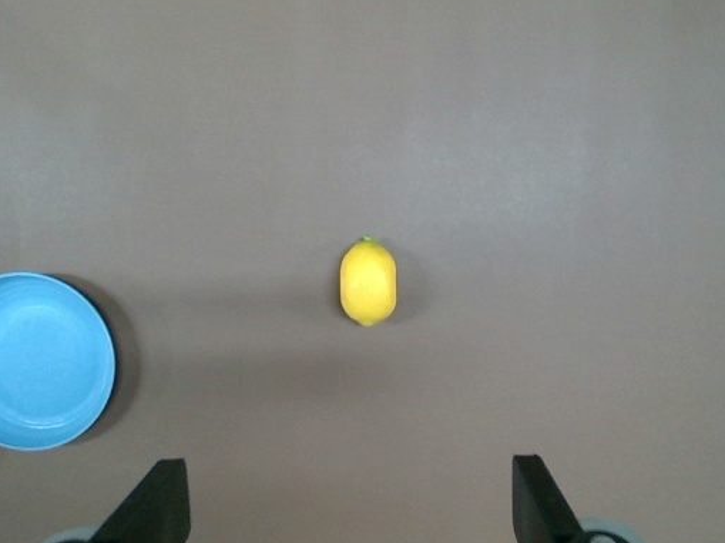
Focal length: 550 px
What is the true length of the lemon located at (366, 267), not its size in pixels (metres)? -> Approx. 0.089 metres.
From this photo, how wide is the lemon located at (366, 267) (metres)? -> Approx. 0.055 metres.
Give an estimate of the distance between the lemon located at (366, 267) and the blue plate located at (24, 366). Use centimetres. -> Approx. 40.6 centimetres.
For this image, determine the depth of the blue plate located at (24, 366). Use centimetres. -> Approx. 60.9 centimetres.
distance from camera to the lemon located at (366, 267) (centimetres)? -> Approx. 53.9 centimetres.
